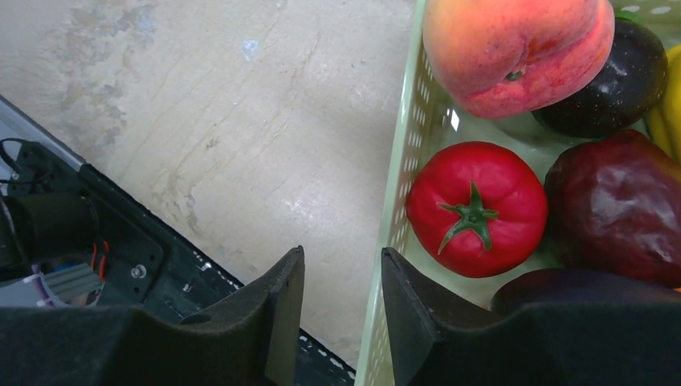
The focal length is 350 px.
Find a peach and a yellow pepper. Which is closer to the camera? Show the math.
Peach: pixel (519, 51), depth ~ 13.4 cm
Yellow pepper: pixel (662, 116), depth ~ 18.7 cm
Compare the depths: 13.4 < 18.7
Answer: peach
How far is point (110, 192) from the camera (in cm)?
34.1
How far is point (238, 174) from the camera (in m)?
0.305
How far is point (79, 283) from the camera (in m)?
0.364
